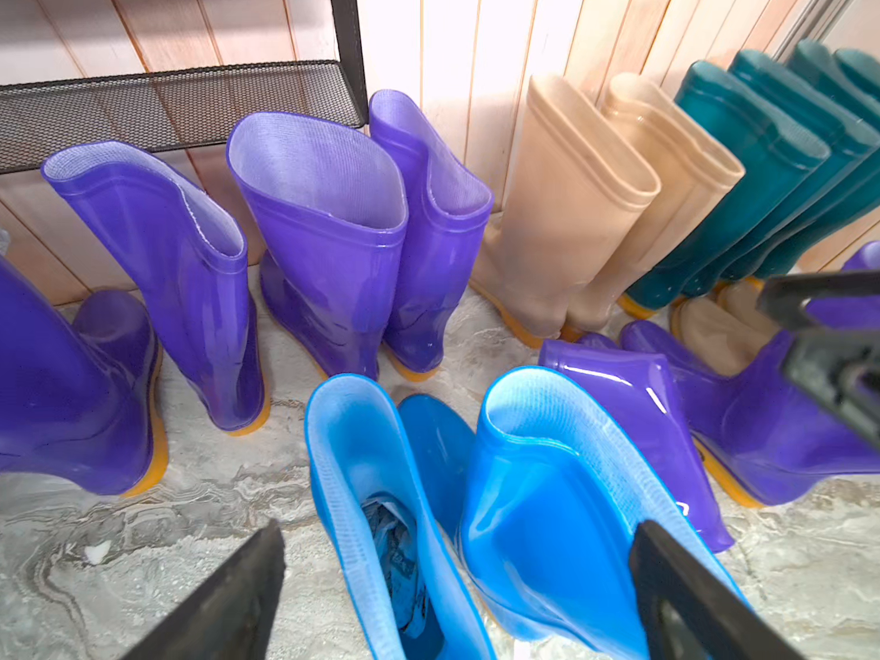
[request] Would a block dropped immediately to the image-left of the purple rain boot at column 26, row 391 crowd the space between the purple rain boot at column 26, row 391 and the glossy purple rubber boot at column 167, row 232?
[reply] no
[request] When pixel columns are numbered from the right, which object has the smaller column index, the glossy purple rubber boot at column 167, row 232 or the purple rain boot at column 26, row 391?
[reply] the glossy purple rubber boot
